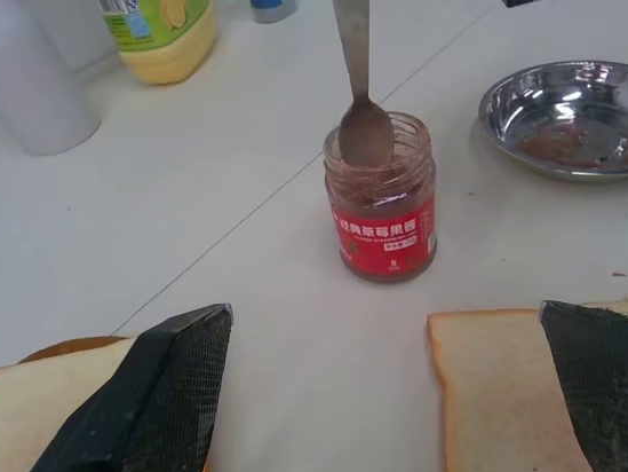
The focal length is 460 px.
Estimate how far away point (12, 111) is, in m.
0.39
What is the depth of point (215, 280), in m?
0.28
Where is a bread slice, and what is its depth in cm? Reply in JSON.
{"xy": [516, 424], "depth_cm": 18.4}
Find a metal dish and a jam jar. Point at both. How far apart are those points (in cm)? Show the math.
Metal dish: pixel (593, 116), depth ≈ 32.1 cm
Jam jar: pixel (384, 211), depth ≈ 21.4 cm
Difference in the image plane ≈ 18.0 cm
Depth difference = 32.1 − 21.4 = 10.7 cm
Total distance = √(difference in the image plane² + depth difference²) = √(18.0² + 10.7²) = 20.9 cm
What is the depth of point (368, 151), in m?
0.20
